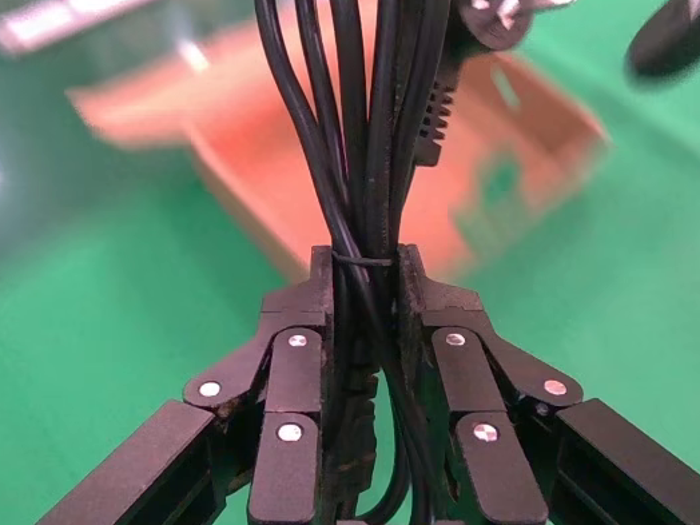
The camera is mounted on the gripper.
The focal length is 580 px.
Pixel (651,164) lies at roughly 43.8 cm from the camera.
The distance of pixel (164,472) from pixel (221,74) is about 40.5 cm.
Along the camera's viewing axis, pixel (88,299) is 37.4 cm out.
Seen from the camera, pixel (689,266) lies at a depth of 39.9 cm.
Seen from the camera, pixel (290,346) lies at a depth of 11.6 cm.
